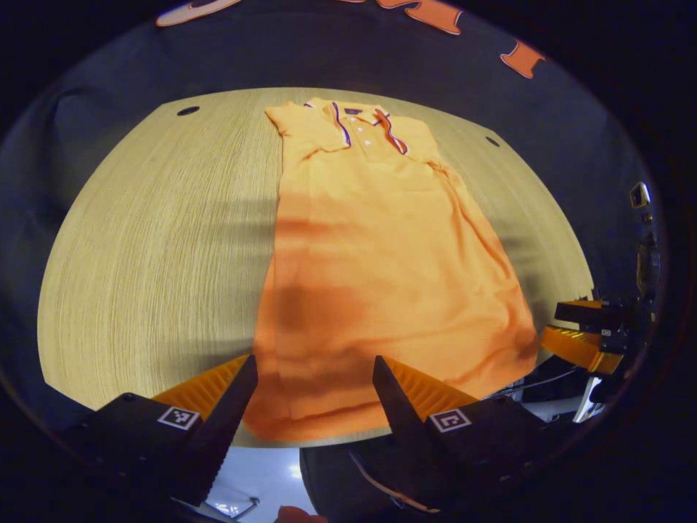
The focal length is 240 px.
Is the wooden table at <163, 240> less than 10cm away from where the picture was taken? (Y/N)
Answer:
N
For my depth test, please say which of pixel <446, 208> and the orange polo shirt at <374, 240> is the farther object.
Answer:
Pixel <446, 208>, I'd say.
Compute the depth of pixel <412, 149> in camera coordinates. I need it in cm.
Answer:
It's 34.5cm away.
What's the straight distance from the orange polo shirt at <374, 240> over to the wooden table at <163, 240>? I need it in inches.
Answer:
Estimated: 8.9in.
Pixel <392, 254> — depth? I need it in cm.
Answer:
23.0cm.
